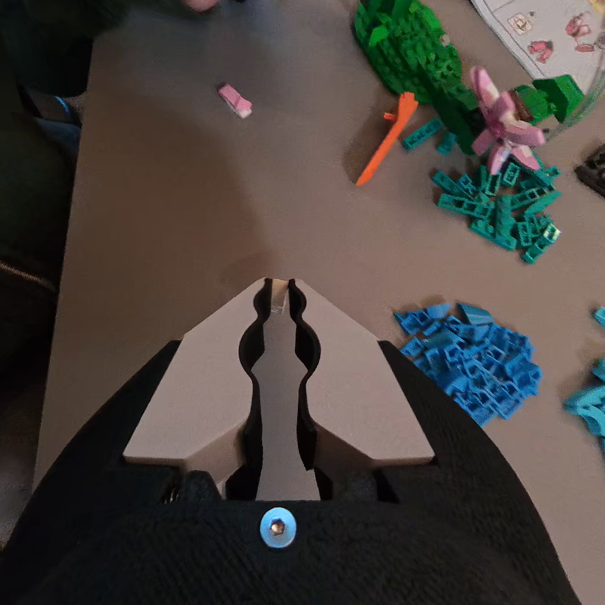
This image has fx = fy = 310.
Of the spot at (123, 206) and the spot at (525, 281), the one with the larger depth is the spot at (525, 281).
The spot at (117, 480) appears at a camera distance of 2.3 in.
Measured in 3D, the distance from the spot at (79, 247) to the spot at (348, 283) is 6.4 in.
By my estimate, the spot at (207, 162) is 7.9 in from the camera.
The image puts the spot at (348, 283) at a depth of 7.9 in.
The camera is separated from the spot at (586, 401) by 7.9 in.
